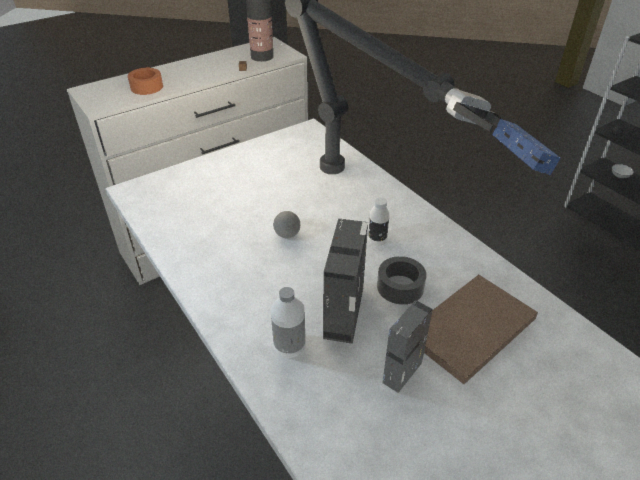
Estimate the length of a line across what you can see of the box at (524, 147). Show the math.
Actual size ≈ 4.8 cm
Edge pixels: (518, 156), (532, 137)
Size in the image = sqrt((532 - 518)^2 + (156 - 137)^2) = 24 px
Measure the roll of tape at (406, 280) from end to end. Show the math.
Actual size ≈ 10.5 cm
Edge pixels: (378, 275), (424, 284)
Size in the image = sqrt((424 - 378)^2 + (284 - 275)^2) = 47 px
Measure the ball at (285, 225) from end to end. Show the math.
Actual size ≈ 6.8 cm
Edge pixels: (280, 236), (292, 212)
Size in the image = sqrt((292 - 280)^2 + (236 - 212)^2) = 27 px
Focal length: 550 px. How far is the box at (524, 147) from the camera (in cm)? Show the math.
Distance = focal length * actual size / size in the image = 550 * 4.8 / 24 = 110.0 cm
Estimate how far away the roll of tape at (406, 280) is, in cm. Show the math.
Distance = focal length * actual size / size in the image = 550 * 10.5 / 47 = 122.9 cm
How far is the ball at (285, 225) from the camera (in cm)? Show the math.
Distance = focal length * actual size / size in the image = 550 * 6.8 / 27 = 138.5 cm
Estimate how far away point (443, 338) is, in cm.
115.9
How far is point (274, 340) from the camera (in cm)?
113.9
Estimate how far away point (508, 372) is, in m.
1.12
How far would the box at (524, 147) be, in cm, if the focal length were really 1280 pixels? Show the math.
Distance = focal length * actual size / size in the image = 1280 * 4.8 / 24 = 256.0 cm
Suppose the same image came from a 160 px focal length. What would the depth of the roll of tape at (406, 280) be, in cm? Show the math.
Distance = focal length * actual size / size in the image = 160 * 10.5 / 47 = 35.7 cm
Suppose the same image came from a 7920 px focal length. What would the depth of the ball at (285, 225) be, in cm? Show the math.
Distance = focal length * actual size / size in the image = 7920 * 6.8 / 27 = 1994.7 cm
